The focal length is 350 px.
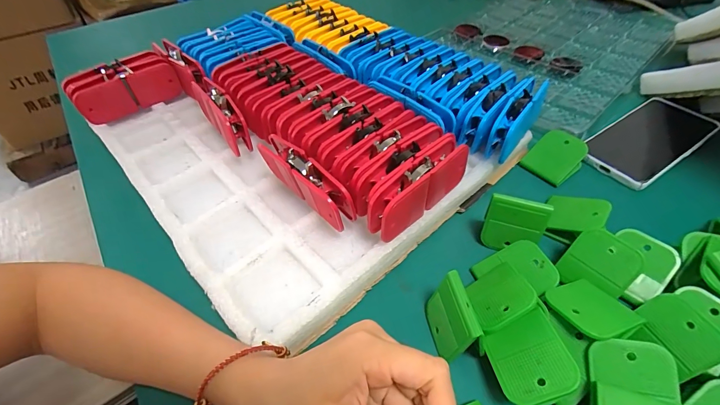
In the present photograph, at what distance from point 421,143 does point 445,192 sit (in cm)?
5.1

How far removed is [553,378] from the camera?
21.5cm

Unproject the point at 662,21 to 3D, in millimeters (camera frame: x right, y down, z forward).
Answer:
(530, -317, 614)

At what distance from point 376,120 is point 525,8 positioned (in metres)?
0.546

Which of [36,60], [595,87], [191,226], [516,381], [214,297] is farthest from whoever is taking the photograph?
[36,60]

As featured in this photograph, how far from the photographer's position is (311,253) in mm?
290

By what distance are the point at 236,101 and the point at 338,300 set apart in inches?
9.39

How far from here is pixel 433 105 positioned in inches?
13.87

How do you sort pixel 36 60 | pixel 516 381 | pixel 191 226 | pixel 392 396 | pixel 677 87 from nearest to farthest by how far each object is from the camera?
pixel 392 396
pixel 516 381
pixel 191 226
pixel 677 87
pixel 36 60

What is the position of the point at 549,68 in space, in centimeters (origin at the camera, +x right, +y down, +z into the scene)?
(28.3, -19.9, 52.2)

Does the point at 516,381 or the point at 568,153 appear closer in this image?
the point at 516,381

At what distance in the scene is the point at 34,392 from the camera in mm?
345

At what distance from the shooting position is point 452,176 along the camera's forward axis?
12.25 inches

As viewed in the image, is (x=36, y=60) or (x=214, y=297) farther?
(x=36, y=60)

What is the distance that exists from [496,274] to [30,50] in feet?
5.480

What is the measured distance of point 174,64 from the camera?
42.3 cm

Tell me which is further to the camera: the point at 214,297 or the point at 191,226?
the point at 191,226

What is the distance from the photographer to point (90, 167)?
40.1 cm

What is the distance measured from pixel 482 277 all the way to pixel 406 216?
3.17 inches

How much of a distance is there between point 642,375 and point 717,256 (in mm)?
114

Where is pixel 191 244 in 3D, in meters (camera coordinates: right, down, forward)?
(-0.145, 0.036, 0.301)

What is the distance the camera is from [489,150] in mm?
358

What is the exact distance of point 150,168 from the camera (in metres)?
0.375
